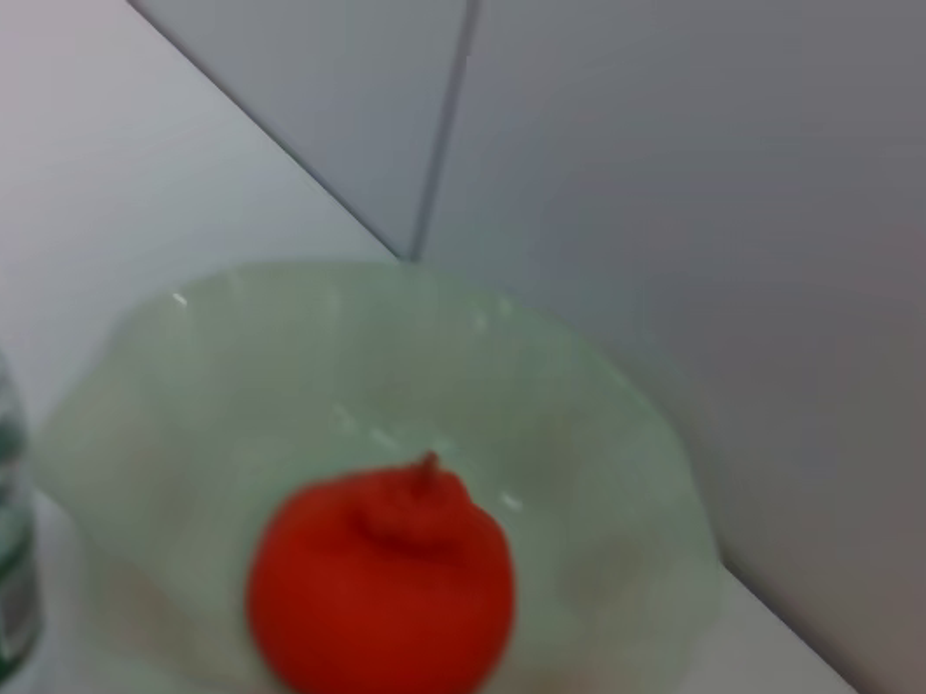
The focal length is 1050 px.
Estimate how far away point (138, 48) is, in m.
0.577
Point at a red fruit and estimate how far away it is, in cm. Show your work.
Location: (380, 602)
Opposite edges: (253, 631), (510, 566)
Apparent span = sqrt((510 - 253)^2 + (631 - 566)^2) = 265 px
Physical span: about 8.2 cm
Depth = focal length * physical span / apparent span = 1050 * 8.2 / 265 = 32.5 cm
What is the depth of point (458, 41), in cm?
42.1
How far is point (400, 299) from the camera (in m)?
0.406
